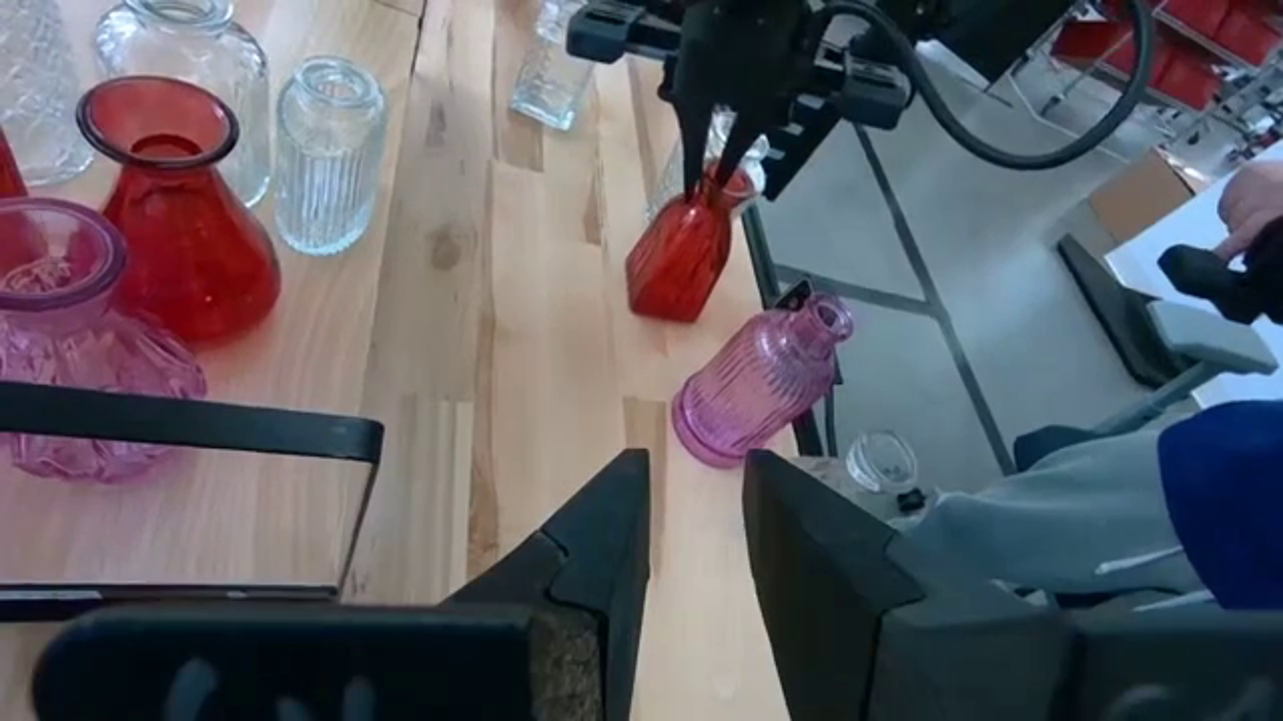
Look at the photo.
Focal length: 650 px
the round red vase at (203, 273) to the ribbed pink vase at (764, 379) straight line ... 26.7 cm
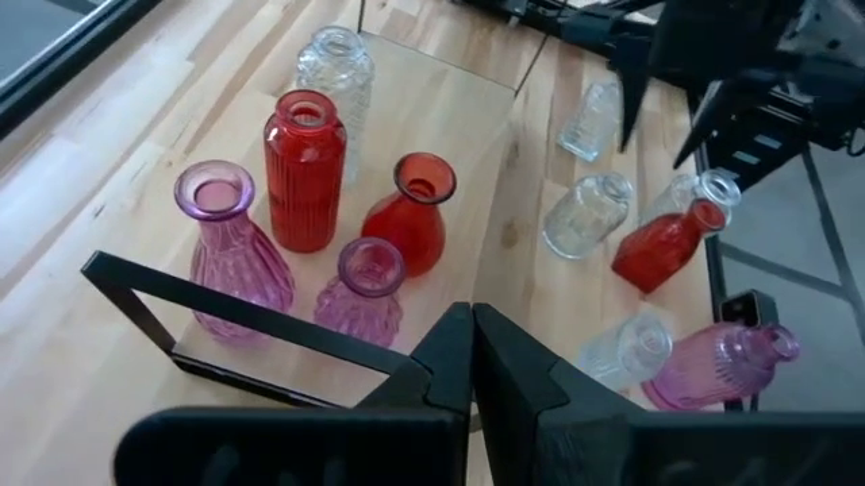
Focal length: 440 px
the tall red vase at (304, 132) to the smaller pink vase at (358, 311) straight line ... 10.9 cm
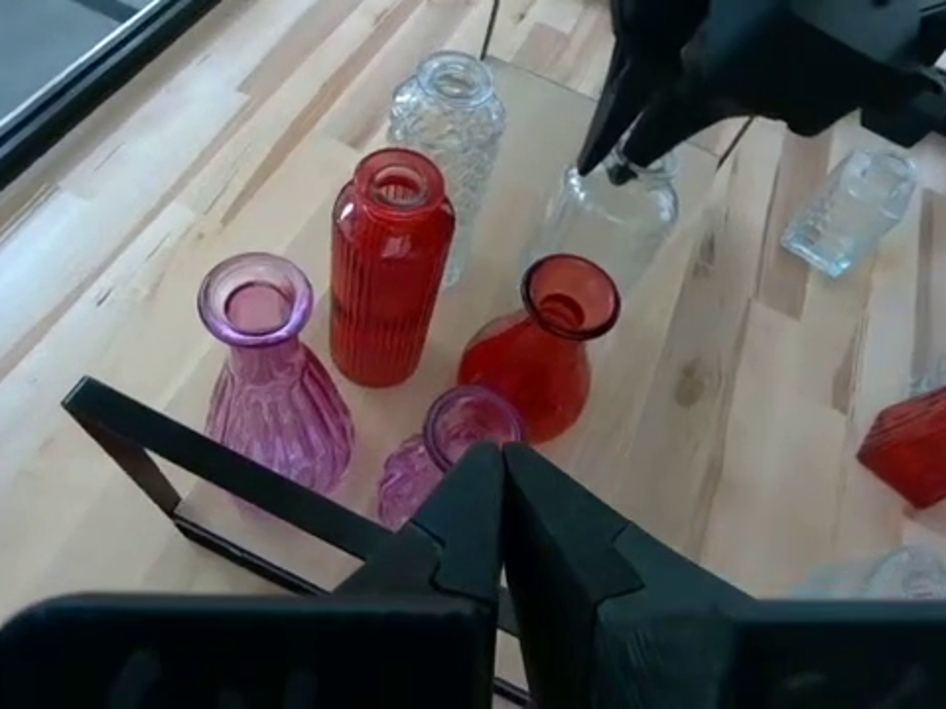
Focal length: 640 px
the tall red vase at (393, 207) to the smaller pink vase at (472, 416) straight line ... 8.5 cm
